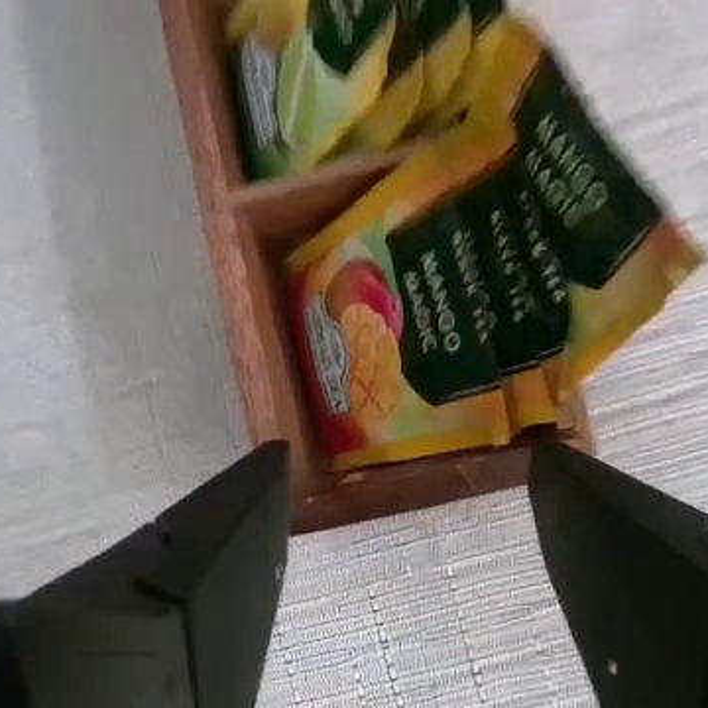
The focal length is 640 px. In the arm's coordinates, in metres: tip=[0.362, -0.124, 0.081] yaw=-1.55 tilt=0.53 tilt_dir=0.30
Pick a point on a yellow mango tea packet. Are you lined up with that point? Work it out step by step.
Yellow mango tea packet: pixel (508, 258)
Spot straight below the gripper: (433, 461)
Gap right in the picture ≈ 0.017 m
Gap up in the picture ≈ 0.042 m
Picture right, in the arm's axes = (cos(yaw), sin(yaw)) = (cos(-1.55), sin(-1.55)) = (0.021, -1.000)
Picture up, in the arm's axes = (-sin(yaw), cos(yaw)) = (1.000, 0.021)
Move = gap right × picture right + gap up × picture up = 0.017 × (0.021, -1.000) + 0.042 × (1.000, 0.021) = (0.042, -0.016) m
Target = tip + move = (0.362, -0.124) + (0.042, -0.016) = (0.404, -0.140) m
Length of the move = √(0.042² + (-0.016)²) = 0.045 m
Lined up (within 0.02 m)? 0.045 ≥ 0.02, so no
